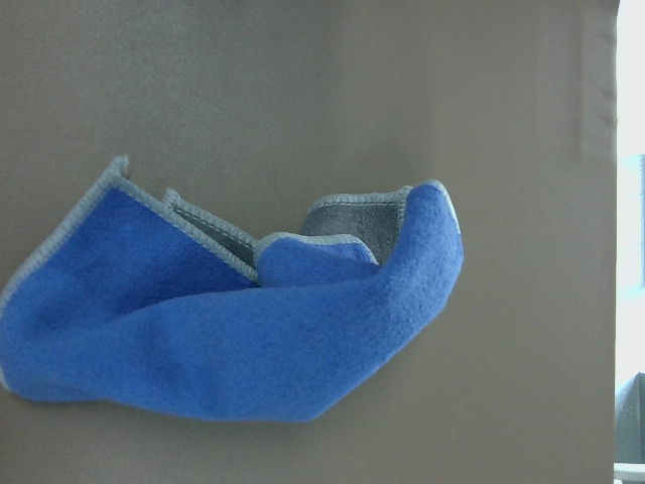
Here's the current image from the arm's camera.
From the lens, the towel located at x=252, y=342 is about 17.3 cm away.
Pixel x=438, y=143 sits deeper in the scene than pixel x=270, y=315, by 10.5 cm.
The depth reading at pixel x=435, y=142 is 27.8 cm.
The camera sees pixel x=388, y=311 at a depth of 16.5 cm.
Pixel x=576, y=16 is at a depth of 31.5 cm.
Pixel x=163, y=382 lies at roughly 18.1 cm from the camera.
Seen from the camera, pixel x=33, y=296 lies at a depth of 20.0 cm.
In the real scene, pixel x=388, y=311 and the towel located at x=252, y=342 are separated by 5.2 cm, point to point.
